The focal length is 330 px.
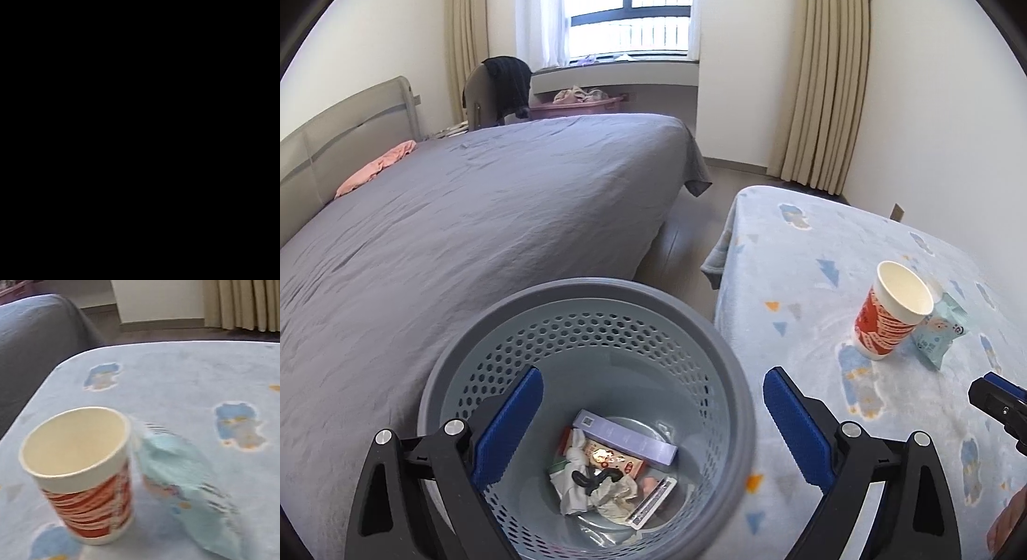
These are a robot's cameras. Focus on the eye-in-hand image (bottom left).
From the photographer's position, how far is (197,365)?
456 mm

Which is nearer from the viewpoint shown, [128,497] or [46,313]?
[128,497]

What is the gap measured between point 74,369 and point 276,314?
1.504m

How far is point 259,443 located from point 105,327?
1995mm

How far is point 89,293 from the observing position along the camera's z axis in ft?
7.964

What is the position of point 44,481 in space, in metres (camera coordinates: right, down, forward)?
(-0.055, 0.035, 0.181)

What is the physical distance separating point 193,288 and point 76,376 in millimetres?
1547

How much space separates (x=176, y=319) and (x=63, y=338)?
1089 millimetres

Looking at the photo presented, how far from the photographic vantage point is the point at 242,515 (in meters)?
0.233

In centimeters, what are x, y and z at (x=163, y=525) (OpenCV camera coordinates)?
(1.9, 7.7, 23.4)

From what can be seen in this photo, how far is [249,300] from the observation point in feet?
5.310

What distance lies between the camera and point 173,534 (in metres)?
0.226

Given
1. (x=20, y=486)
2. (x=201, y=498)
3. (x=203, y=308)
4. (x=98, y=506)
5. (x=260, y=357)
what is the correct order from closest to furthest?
1. (x=201, y=498)
2. (x=98, y=506)
3. (x=20, y=486)
4. (x=260, y=357)
5. (x=203, y=308)

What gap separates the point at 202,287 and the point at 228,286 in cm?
19.5

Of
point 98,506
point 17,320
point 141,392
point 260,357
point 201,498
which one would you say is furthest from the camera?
point 17,320

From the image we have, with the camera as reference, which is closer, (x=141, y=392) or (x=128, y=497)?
(x=128, y=497)

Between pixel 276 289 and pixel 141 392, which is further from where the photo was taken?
pixel 276 289

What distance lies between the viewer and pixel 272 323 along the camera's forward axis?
165.3 cm

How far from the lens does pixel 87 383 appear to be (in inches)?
17.75

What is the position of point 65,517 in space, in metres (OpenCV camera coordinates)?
(-0.050, 0.065, 0.209)

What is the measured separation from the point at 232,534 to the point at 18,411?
67.9 cm

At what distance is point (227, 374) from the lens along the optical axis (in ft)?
1.394

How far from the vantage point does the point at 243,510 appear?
237 millimetres
